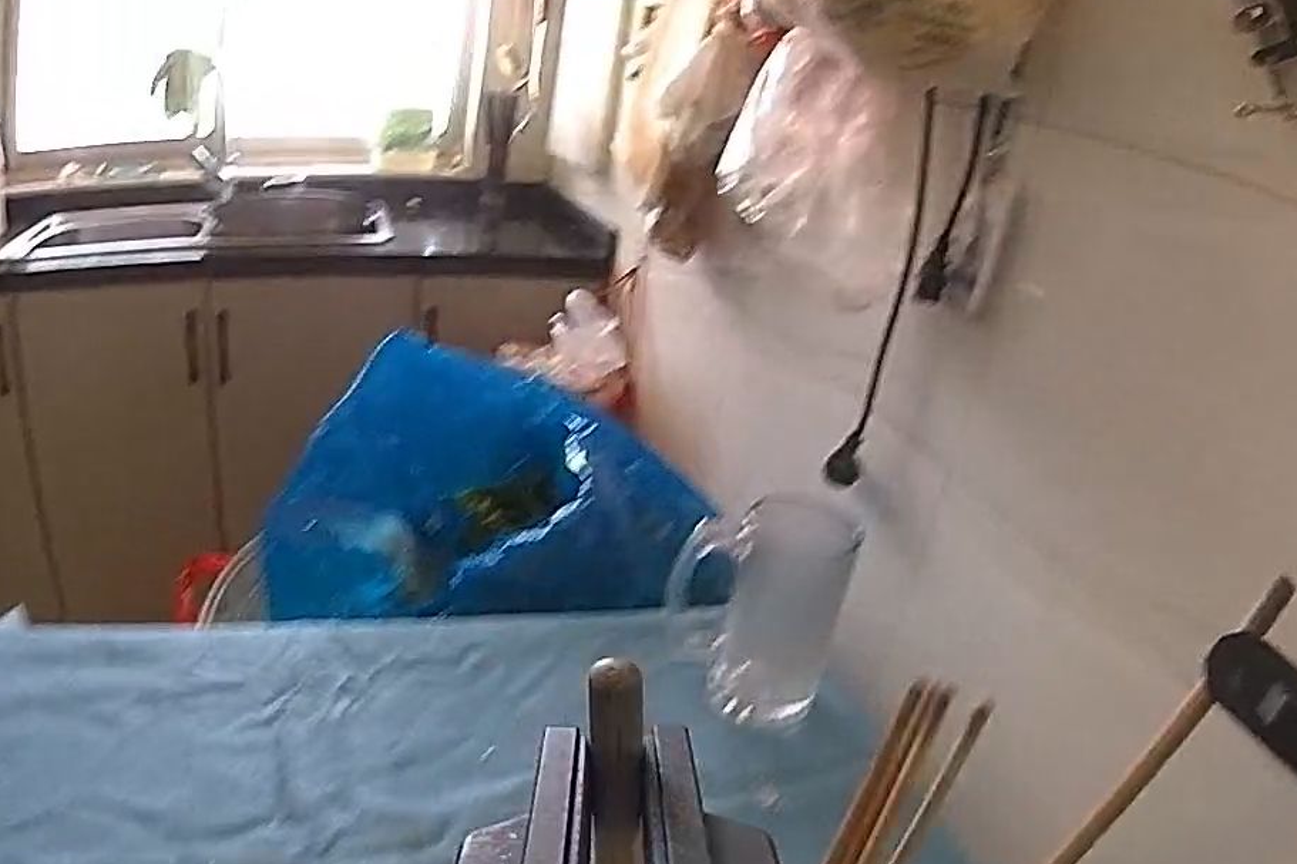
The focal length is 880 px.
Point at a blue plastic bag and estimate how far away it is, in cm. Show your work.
Pixel: (456, 501)
Endpoints: (285, 478), (678, 470)
Span in the image = sqrt((678 - 285)**2 + (478 - 470)**2) = 393 px
Real span ~ 40.5 cm
Depth = focal length * real span / span in the image = 880 * 40.5 / 393 = 90.7 cm
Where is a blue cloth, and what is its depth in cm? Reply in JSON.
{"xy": [128, 857], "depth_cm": 42.3}
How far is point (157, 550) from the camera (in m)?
1.528
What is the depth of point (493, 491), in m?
0.952
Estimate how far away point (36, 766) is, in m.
0.459
